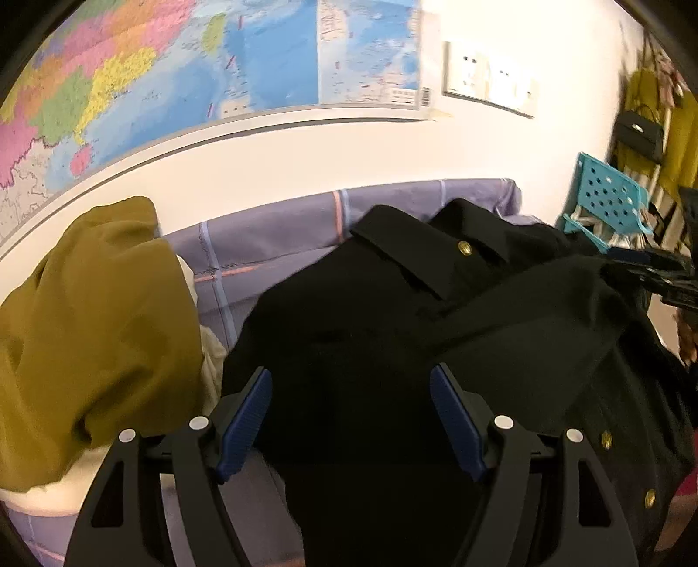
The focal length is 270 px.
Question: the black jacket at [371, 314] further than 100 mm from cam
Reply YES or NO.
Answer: YES

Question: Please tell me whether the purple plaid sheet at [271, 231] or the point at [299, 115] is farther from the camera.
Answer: purple plaid sheet at [271, 231]

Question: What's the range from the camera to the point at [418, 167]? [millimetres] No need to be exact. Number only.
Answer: 341

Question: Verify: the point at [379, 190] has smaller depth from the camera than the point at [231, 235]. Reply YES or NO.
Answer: NO

